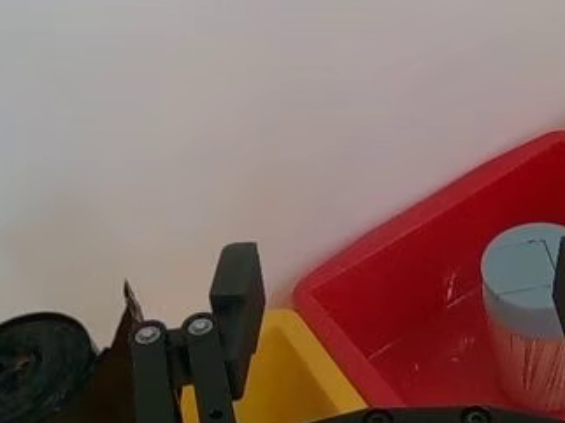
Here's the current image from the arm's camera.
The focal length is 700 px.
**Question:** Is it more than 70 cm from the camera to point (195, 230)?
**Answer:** no

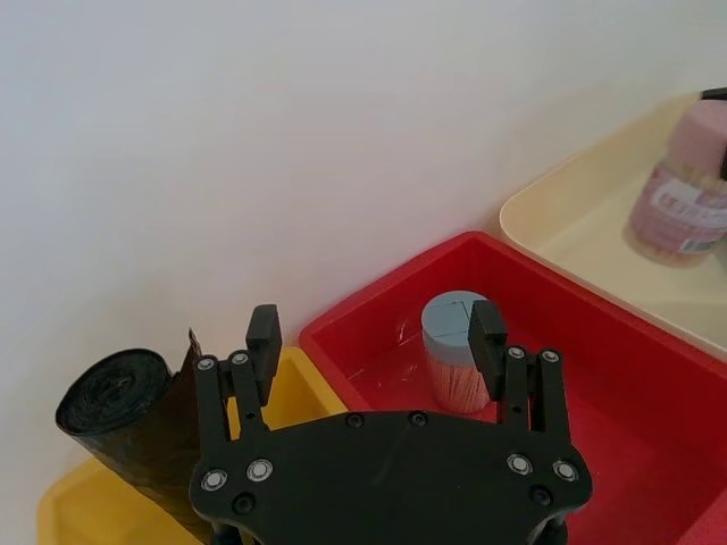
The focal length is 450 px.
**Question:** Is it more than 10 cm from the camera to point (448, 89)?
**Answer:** yes

